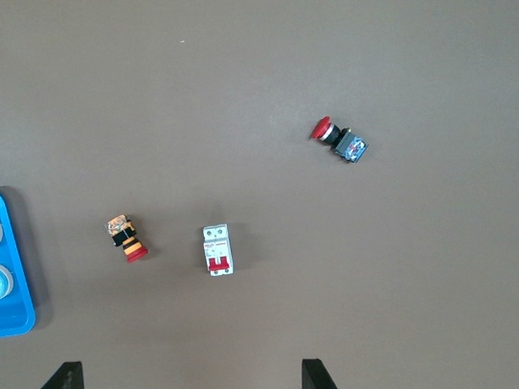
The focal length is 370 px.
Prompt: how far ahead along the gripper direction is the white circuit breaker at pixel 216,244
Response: 40.0 cm.

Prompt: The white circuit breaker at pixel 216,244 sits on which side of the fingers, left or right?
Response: Right.

